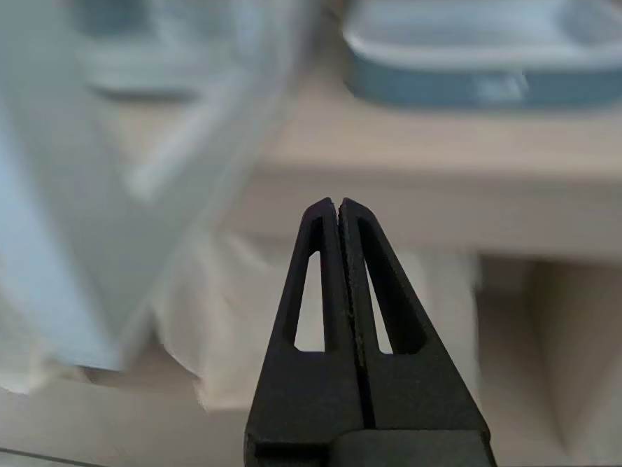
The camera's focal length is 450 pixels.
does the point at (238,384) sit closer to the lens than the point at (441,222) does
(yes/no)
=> No.
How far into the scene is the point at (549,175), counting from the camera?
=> Around 418 mm.
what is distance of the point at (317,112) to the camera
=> Around 552 mm.
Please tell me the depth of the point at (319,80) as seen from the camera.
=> Around 623 mm.
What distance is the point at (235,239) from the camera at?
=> Around 678 mm.
